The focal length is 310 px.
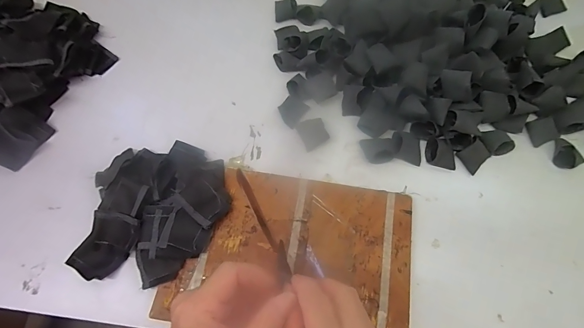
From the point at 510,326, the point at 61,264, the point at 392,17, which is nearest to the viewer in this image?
the point at 510,326

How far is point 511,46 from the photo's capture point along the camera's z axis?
0.421 m

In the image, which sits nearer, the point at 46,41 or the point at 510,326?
the point at 510,326

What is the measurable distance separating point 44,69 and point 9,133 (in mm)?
94

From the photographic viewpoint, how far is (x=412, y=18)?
41.0cm

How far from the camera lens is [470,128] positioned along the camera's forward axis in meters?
0.379

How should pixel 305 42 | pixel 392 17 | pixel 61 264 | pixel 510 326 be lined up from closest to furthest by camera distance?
1. pixel 510 326
2. pixel 61 264
3. pixel 392 17
4. pixel 305 42

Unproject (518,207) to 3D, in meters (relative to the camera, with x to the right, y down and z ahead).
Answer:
(0.288, 0.056, 0.382)

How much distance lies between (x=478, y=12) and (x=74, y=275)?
1.913 ft

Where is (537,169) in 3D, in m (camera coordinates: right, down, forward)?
(0.325, 0.008, 0.398)

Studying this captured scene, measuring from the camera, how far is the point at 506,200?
385mm

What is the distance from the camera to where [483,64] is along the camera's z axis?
385mm

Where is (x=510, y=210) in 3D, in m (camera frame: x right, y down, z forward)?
(0.276, 0.059, 0.381)

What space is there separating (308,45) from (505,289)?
0.406 metres

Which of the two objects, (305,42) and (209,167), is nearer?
(209,167)

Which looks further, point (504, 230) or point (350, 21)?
point (350, 21)

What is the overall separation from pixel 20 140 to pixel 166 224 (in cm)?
22.7

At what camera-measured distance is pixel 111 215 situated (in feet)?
1.181

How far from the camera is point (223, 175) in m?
0.388

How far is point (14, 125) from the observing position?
0.401 metres

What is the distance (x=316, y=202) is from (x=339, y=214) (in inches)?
1.23

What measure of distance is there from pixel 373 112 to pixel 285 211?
17.8 cm

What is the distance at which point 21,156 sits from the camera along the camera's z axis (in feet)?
1.345
